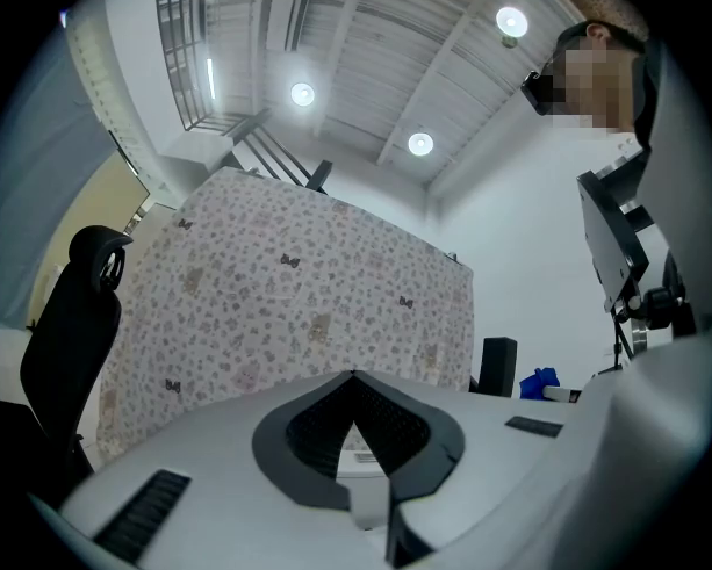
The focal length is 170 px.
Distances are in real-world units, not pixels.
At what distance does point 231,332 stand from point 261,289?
0.213 metres

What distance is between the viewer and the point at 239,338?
606mm

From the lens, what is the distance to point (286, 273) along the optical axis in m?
0.728

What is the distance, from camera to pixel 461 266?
1143mm

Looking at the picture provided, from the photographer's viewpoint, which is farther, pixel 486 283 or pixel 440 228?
pixel 440 228

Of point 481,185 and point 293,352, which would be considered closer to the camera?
point 293,352

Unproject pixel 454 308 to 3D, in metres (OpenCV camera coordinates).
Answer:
(0.616, 0.148, 1.009)

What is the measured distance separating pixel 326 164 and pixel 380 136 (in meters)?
2.887

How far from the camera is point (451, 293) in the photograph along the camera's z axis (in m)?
1.031

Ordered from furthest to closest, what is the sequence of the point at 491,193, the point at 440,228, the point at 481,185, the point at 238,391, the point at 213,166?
the point at 440,228 → the point at 481,185 → the point at 491,193 → the point at 213,166 → the point at 238,391

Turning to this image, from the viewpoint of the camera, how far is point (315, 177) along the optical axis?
6.760 feet

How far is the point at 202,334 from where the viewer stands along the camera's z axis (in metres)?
0.561

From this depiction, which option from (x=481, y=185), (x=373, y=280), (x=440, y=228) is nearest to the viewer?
(x=373, y=280)

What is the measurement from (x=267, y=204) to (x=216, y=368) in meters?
0.785

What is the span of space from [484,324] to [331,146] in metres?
5.414

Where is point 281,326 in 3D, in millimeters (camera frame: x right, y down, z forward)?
(-297, 169, 665)

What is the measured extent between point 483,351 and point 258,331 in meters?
1.191

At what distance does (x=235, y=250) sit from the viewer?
69.0cm

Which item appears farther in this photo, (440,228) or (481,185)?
(440,228)

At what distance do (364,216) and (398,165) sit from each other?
4805 mm

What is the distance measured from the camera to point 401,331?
833mm

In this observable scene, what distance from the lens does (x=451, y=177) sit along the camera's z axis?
3747 mm

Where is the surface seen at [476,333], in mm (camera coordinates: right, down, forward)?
(1703, 702, 2156)
